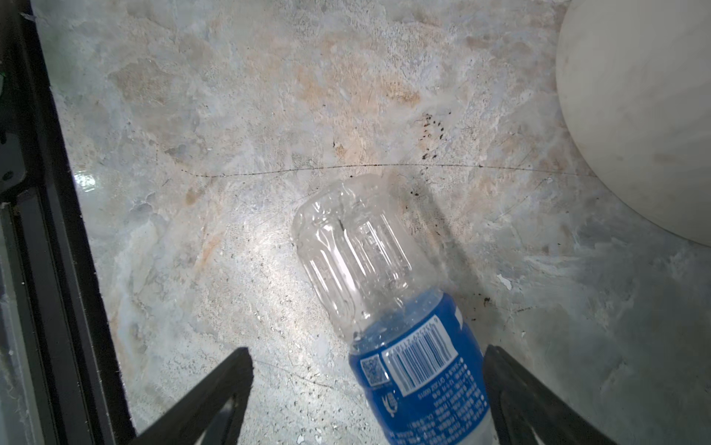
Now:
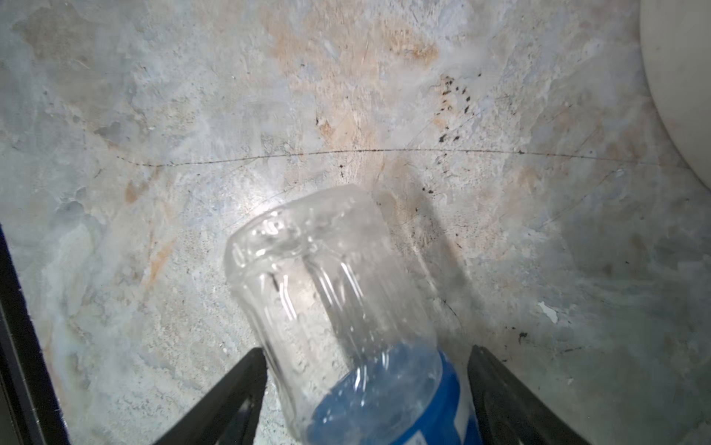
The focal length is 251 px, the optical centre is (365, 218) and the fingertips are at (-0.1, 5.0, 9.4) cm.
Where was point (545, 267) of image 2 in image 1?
[500, 248]
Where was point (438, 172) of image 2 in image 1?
[422, 181]
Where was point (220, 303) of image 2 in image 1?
[256, 280]
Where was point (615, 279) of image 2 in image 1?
[551, 256]
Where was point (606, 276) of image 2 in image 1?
[544, 254]
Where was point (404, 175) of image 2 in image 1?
[397, 183]
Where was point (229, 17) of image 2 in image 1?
[271, 72]
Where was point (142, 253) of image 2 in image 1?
[196, 243]
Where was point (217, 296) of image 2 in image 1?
[255, 274]
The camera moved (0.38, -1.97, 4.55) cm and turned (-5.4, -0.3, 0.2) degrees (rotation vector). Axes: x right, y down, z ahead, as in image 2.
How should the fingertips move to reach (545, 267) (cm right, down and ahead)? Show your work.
In image 1: (500, 248)
Lens distortion: small
With the camera's turn undone = (500, 248) rotated by (5.4, 0.3, -0.2) degrees = (501, 224)
Parallax in x = 501 − 545 = -44 px
Pixels from centre = 501 − 365 = 136 px
Depth = (focal length × move right − pixels from centre × move ahead) / parallax = (251 × 0.38 − 136 × 4.55) / (-44) = (95.38 − 618.8) / (-44) = -523.42 / (-44) = 11.9 cm
Right of the camera = (x − centre x) × depth / focal length = (545 − 365) × 11.9 / 251 = 8.5 cm
Down from the camera = (y − centre y) × depth / focal length = (267 − 218) × 11.9 / 251 = 2.3 cm
Offset = (right, down, depth) − fingertips = (8.5, 2.3, 11.9) − (-0.1, 5.0, 9.4) = (8.6, -2.7, 2.5) cm
Between the fingers? no
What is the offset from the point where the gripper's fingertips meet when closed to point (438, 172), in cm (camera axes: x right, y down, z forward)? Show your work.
In image 1: (422, 181)
Lens distortion: small
With the camera's turn undone = (422, 181) rotated by (5.4, 0.3, -0.2) degrees = (424, 156)
Parallax in y = 156 − 172 = -16 px
Pixels from centre = 156 − 218 = -62 px
Depth = (focal length × move down − pixels from centre × move ahead) / parallax = (251 × (-1.97) − (-62) × 4.55) / (-16) = (-494.47 − (-282.1)) / (-16) = -212.37 / (-16) = 13.3 cm
Right of the camera = (x − centre x) × depth / focal length = (438 − 365) × 13.3 / 251 = 3.9 cm
Down from the camera = (y − centre y) × depth / focal length = (172 − 218) × 13.3 / 251 = -2.4 cm
Offset = (right, down, depth) − fingertips = (3.9, -2.4, 13.3) − (-0.1, 5.0, 9.4) = (4.0, -7.4, 3.9) cm
Between the fingers? no
